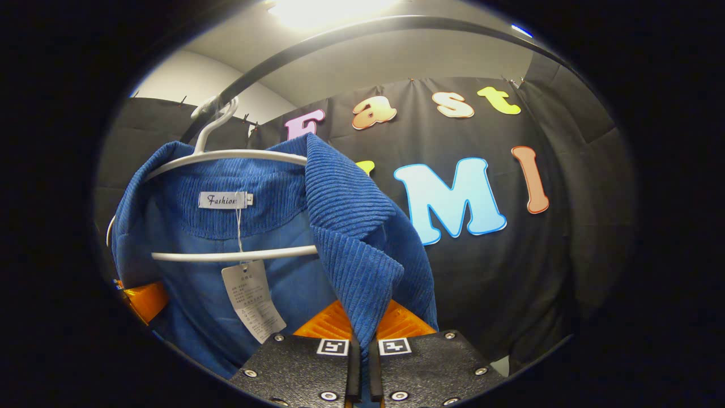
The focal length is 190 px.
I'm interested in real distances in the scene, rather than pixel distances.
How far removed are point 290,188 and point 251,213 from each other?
1.65 inches

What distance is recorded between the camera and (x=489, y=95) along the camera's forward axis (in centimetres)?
58.8

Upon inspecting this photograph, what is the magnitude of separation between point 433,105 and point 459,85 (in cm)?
28.7

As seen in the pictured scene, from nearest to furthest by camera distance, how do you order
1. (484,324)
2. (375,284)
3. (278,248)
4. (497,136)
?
(375,284), (278,248), (484,324), (497,136)

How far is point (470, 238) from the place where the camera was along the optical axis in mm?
499

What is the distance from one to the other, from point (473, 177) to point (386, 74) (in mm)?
2061

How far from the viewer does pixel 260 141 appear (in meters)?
0.97

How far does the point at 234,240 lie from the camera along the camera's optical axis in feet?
0.39

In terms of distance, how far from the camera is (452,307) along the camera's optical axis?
463mm

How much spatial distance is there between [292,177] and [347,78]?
7.695ft

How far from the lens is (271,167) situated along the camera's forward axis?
0.14 metres

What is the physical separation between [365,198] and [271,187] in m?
0.08

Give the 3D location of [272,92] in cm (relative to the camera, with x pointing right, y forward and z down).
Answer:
(-117.5, 164.9, -169.8)

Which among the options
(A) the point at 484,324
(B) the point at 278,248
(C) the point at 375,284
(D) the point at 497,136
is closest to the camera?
(C) the point at 375,284

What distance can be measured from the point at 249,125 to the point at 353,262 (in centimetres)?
150.4

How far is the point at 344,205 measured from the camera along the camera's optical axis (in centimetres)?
10.3

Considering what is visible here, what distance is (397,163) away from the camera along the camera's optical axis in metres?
0.65

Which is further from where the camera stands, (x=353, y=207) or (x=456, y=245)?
(x=456, y=245)

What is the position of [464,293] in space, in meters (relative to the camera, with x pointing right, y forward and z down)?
(0.328, 0.465, 0.313)

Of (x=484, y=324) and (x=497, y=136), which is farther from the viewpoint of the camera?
(x=497, y=136)

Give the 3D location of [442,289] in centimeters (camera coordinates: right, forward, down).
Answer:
(24.9, 48.9, 29.3)

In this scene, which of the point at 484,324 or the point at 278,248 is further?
the point at 484,324

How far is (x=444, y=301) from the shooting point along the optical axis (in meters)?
0.47
